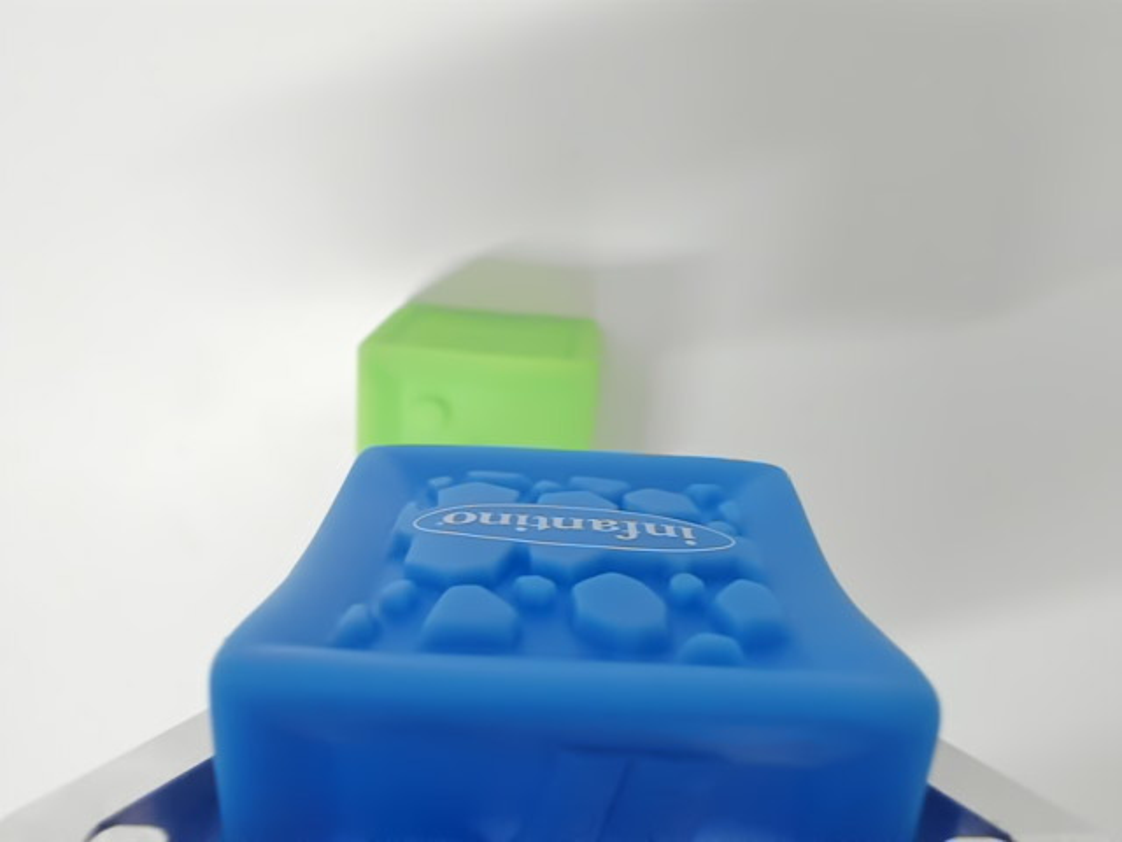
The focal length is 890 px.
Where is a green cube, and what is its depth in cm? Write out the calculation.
Pixel: (449, 376)
Endpoints: (360, 376), (598, 376)
Apparent span = 598 - 360 = 238 px
Actual span ≈ 5.3 cm
Distance = focal length * actual span / apparent span = 890 * 5.3 / 238 = 19.8 cm
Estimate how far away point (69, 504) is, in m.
0.263
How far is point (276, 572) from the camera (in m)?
0.268
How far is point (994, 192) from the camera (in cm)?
23.5
